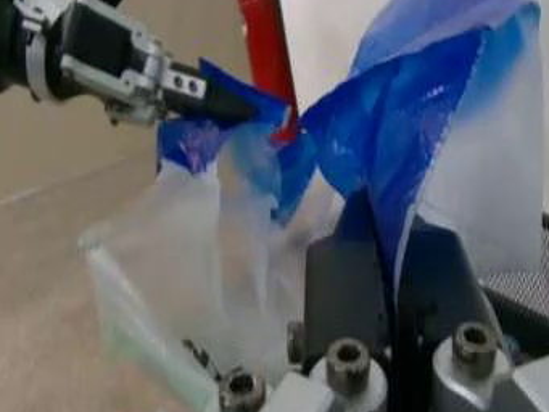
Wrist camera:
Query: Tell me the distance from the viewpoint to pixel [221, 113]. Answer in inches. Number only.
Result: 13.7
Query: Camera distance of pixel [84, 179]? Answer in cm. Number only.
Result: 215.6
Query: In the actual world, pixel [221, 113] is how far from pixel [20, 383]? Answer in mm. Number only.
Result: 806
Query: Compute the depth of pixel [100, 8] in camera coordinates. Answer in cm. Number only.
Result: 33.0
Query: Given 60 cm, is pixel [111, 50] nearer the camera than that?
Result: yep
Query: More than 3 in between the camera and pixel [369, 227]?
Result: yep
